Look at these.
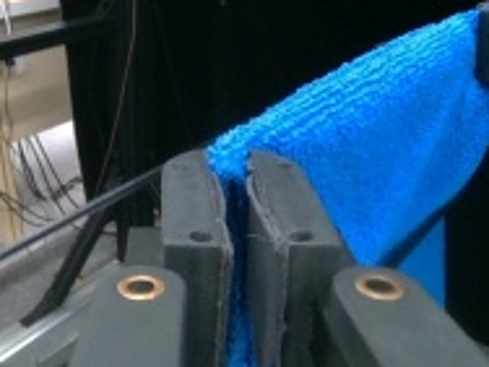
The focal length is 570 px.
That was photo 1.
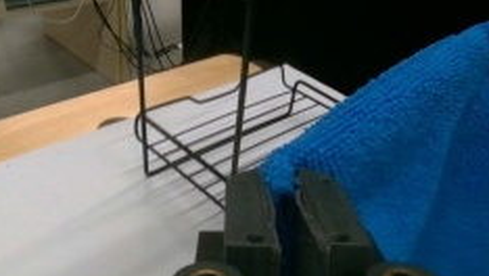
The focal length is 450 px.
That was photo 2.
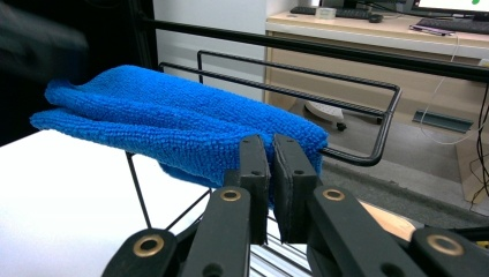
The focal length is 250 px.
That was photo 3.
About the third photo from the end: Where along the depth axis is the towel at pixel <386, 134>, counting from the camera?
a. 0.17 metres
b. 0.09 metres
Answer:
a.
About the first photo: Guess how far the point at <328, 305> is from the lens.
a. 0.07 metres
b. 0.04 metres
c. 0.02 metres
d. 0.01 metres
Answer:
a.
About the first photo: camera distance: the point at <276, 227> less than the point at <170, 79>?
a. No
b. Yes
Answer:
b.
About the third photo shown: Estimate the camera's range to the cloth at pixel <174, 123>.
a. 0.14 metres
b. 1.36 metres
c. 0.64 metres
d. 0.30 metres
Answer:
a.
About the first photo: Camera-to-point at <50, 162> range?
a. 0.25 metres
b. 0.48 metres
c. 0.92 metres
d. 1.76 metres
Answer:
d.
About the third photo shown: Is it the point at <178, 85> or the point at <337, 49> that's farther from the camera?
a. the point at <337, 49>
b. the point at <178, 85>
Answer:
a.
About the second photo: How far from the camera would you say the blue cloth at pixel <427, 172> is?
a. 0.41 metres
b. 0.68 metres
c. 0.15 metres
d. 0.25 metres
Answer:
c.
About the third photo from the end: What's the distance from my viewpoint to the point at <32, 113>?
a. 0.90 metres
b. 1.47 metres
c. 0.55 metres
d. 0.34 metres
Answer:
b.
